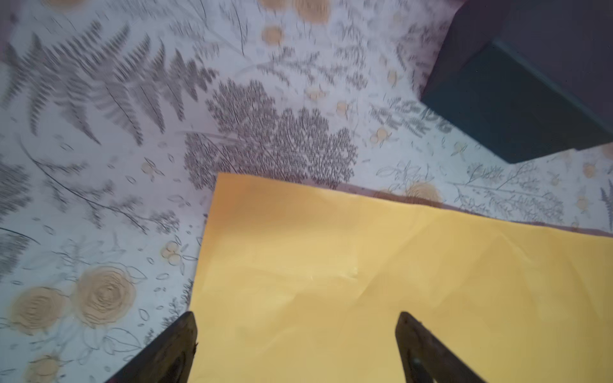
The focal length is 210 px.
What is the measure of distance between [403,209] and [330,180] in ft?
0.25

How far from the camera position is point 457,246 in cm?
20.7

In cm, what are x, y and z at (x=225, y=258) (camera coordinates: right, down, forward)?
(-5.8, 4.4, 17.1)

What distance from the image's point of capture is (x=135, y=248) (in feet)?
0.53

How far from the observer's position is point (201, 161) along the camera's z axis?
7.01 inches

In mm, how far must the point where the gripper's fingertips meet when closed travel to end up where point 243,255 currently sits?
91

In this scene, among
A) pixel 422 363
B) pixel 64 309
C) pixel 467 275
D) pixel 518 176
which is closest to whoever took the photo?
pixel 422 363

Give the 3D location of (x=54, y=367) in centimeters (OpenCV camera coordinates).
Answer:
(-16.6, 10.7, 14.5)

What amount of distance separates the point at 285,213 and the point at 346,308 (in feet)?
0.30

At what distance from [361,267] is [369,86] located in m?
0.16

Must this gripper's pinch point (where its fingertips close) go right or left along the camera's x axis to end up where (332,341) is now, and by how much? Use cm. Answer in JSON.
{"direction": "right", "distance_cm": 2.8}

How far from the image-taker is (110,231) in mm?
161

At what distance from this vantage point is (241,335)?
0.546ft

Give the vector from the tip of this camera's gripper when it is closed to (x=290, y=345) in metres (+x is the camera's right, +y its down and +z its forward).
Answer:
(-0.007, 0.059, 0.076)

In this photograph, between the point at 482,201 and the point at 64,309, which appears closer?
the point at 64,309

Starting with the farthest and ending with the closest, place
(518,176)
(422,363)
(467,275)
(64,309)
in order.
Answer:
1. (518,176)
2. (467,275)
3. (64,309)
4. (422,363)

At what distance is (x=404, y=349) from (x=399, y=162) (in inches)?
6.36

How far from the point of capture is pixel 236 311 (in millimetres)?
168

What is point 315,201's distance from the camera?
0.19m

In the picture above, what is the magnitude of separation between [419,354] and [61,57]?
29.4cm

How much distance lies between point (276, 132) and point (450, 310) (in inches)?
8.69

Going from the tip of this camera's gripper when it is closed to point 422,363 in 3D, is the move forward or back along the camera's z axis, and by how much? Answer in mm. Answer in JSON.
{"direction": "back", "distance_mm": 21}

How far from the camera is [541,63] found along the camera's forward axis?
0.15 metres

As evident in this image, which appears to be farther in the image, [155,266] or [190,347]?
[155,266]

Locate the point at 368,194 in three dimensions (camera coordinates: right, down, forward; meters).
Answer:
(0.064, -0.004, 0.199)

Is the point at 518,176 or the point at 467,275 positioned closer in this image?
the point at 467,275

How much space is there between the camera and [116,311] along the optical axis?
155 mm
